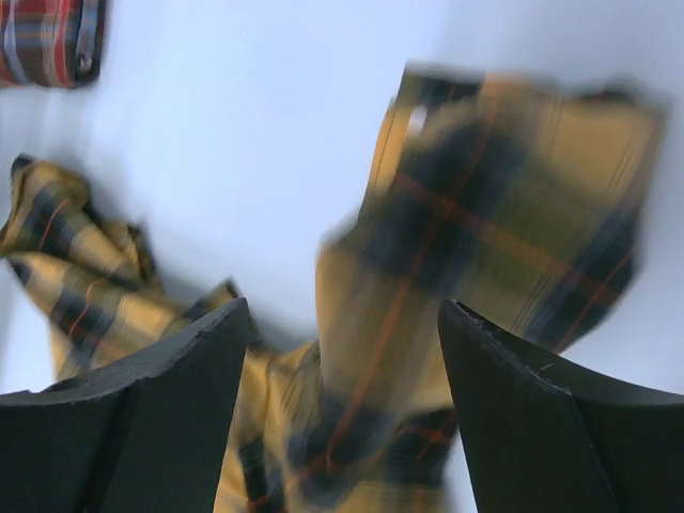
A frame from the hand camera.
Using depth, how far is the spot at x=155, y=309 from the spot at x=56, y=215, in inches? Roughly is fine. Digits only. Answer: 7
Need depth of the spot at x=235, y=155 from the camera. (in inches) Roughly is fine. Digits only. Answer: 15
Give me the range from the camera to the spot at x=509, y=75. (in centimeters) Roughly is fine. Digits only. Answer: 28
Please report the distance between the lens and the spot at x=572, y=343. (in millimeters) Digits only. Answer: 245
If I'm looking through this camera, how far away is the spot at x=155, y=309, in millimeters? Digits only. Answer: 354
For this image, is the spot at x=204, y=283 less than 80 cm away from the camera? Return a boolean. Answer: true
